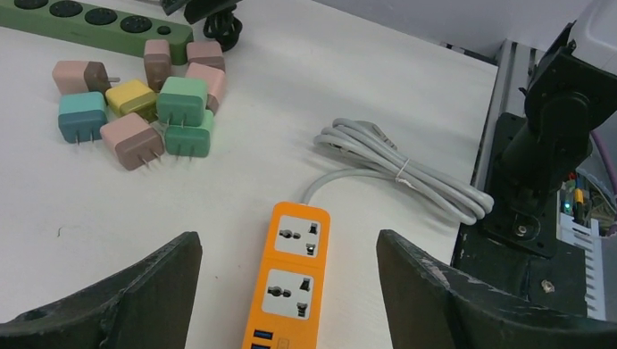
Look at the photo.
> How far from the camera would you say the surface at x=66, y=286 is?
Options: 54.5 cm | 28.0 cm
28.0 cm
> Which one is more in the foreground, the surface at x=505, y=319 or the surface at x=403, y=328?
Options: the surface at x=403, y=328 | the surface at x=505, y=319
the surface at x=505, y=319
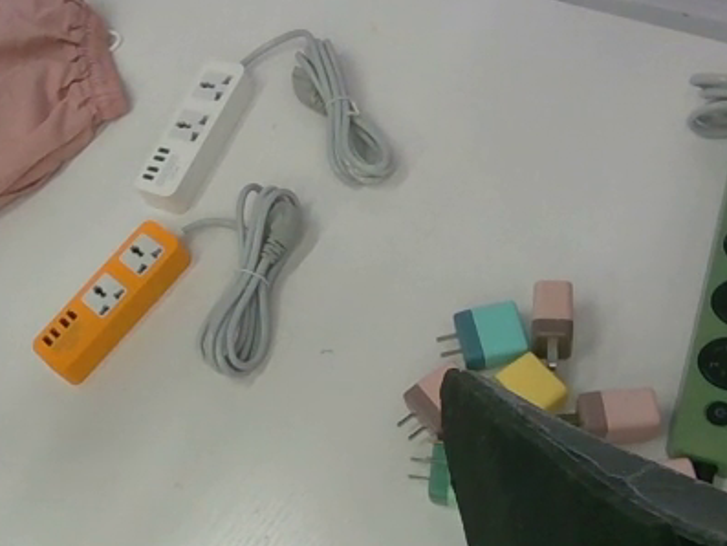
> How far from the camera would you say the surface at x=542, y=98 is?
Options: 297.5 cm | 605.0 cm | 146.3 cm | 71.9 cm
71.9 cm
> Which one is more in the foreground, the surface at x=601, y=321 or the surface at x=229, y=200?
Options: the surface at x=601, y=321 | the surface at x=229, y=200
the surface at x=601, y=321
